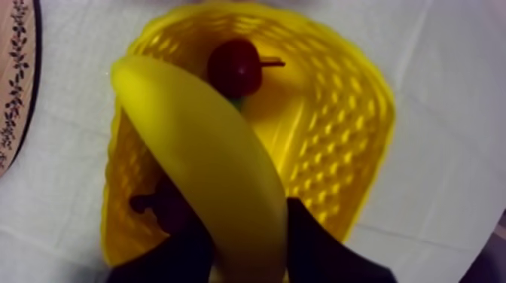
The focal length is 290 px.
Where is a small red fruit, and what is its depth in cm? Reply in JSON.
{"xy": [233, 67], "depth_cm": 21.1}
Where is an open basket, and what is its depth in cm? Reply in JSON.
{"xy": [362, 113], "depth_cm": 21.5}
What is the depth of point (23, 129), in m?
0.205
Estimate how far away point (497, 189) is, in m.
0.419
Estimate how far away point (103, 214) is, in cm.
15.4
